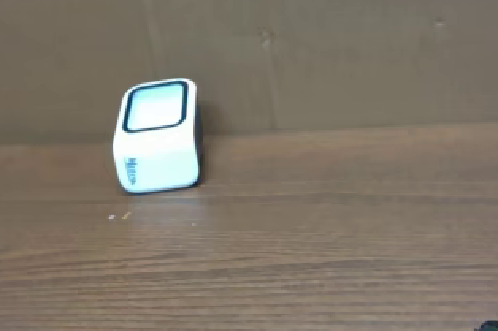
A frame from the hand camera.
The scanner width?
A. 94 mm
B. 63 mm
A. 94 mm
Range to the scanner?
A. 827 mm
B. 358 mm
C. 1256 mm
D. 544 mm
D. 544 mm
